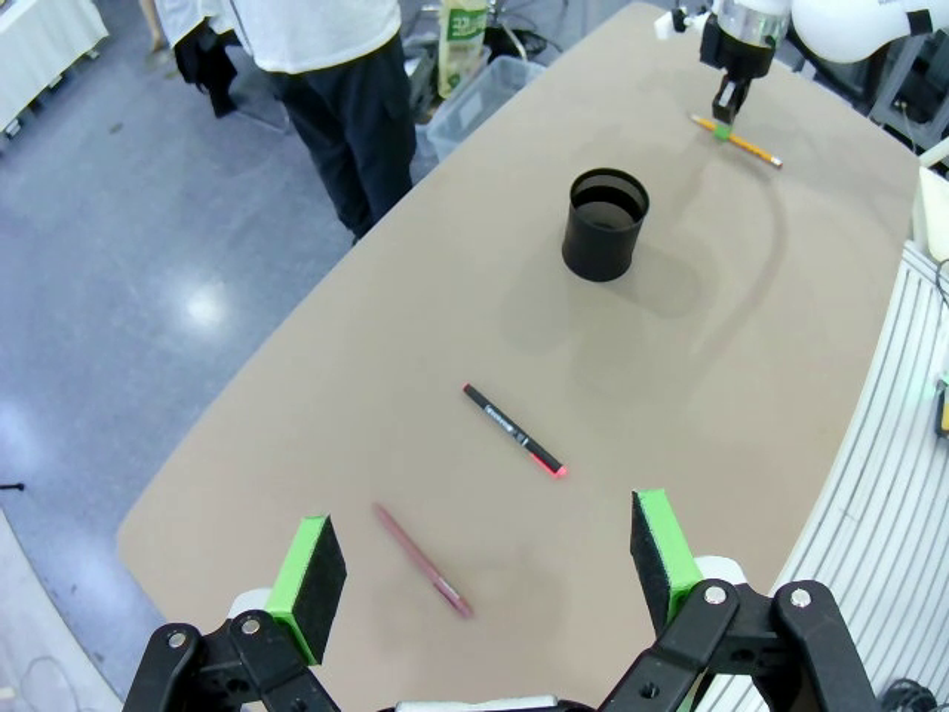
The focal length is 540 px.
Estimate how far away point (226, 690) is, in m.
0.09
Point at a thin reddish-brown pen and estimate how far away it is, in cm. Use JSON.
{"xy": [420, 559], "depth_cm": 49.1}
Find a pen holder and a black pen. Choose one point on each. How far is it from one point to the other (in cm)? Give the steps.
Pen holder: at (608, 199), depth ≈ 55.7 cm
Black pen: at (512, 429), depth ≈ 53.0 cm
Difference across the image ≈ 26.7 cm
Depth difference = 55.7 - 53.0 = 2.7 cm
Straight-line distance = sqrt(difference across the image^2 + depth difference^2) = sqrt(26.7^2 + 2.7^2) = 26.8 cm
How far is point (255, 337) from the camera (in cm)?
166.7
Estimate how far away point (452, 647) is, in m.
0.46
